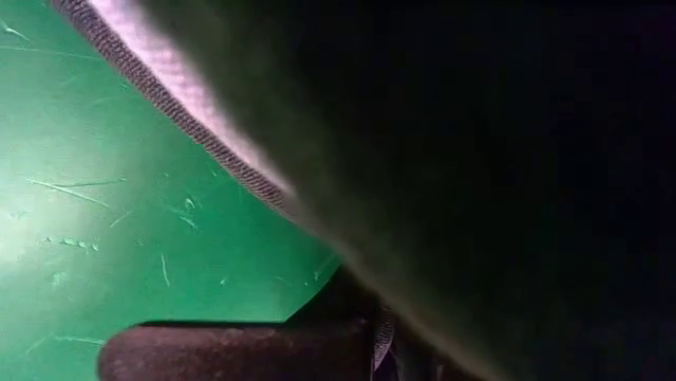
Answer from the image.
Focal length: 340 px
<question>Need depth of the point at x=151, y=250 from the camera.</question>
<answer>10.9 centimetres</answer>
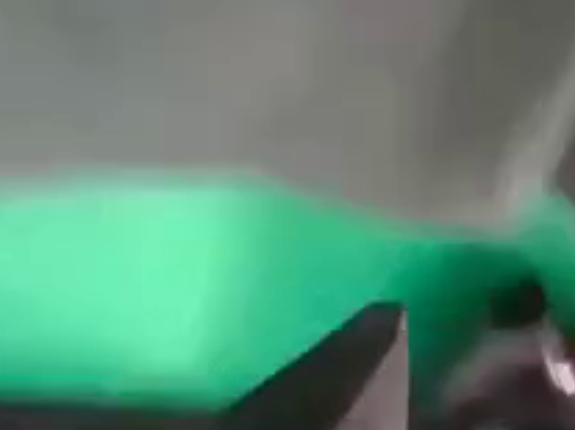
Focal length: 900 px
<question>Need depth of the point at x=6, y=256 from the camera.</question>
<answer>21.7 centimetres</answer>
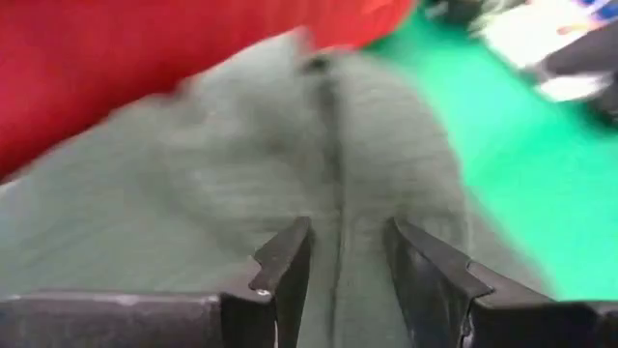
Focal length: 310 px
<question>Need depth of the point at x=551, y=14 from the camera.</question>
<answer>47.7 centimetres</answer>
